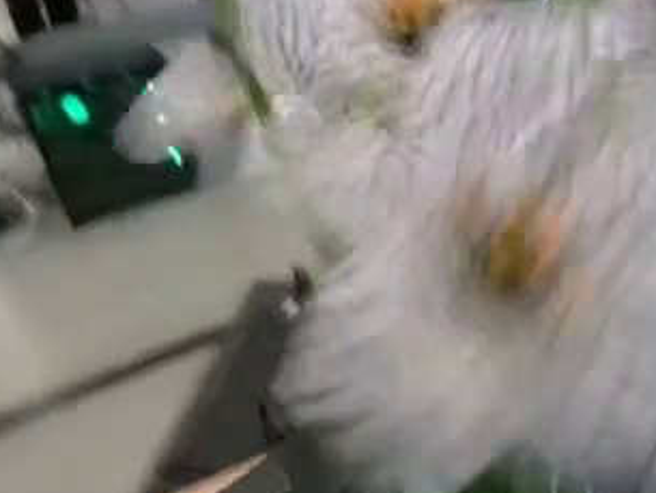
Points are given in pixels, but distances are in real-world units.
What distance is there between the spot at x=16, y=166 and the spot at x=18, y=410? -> About 1162 millimetres.
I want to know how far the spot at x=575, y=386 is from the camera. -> About 65 millimetres.
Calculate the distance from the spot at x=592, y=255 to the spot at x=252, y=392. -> About 778 millimetres.
